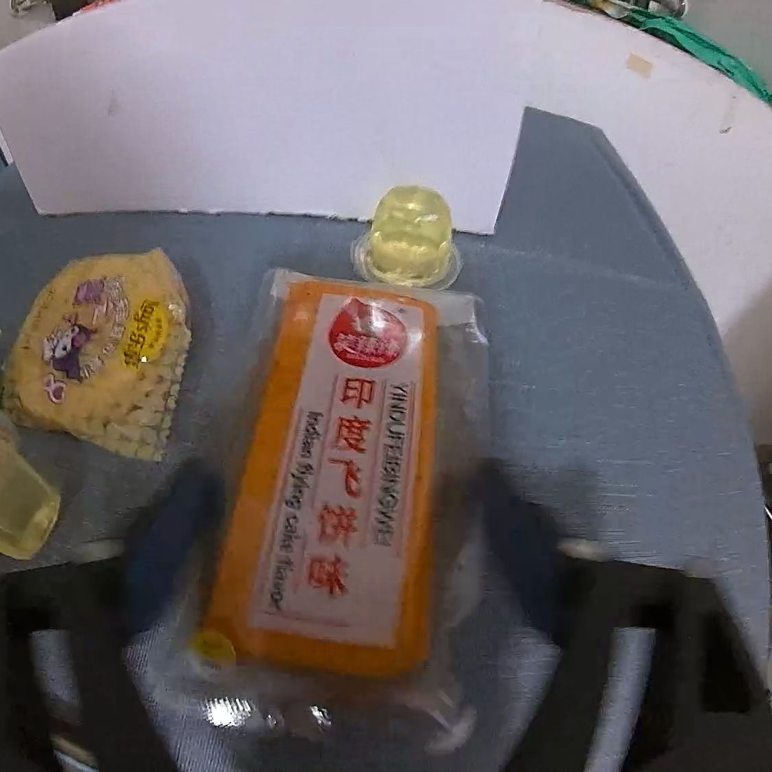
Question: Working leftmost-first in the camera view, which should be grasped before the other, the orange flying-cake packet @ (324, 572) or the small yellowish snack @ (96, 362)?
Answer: the small yellowish snack

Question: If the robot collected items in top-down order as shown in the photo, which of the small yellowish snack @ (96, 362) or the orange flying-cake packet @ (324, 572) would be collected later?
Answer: the orange flying-cake packet

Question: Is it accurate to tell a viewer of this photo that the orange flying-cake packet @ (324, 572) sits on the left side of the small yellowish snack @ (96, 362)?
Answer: no

